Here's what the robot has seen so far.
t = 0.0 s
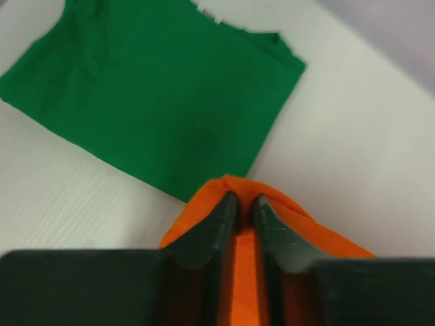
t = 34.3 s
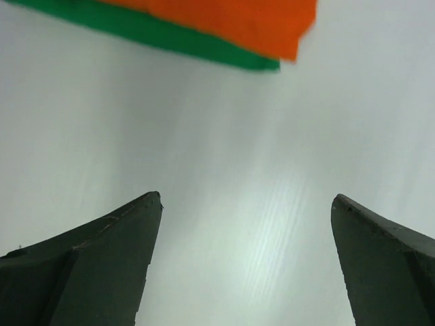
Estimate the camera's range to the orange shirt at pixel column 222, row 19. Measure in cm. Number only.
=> 27.4
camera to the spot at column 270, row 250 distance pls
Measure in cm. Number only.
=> 32.3
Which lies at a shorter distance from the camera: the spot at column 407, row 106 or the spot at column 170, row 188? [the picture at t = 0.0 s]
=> spot at column 170, row 188
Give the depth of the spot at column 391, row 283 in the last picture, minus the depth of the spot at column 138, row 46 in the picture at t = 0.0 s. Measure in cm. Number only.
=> -23.1
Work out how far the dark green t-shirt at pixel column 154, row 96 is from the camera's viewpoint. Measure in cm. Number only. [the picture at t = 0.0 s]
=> 31.2
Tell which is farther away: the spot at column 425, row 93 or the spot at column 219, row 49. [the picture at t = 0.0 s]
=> spot at column 425, row 93
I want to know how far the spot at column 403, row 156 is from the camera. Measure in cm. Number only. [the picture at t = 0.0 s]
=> 37.8
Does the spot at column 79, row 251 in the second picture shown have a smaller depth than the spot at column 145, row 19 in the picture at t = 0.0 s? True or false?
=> true
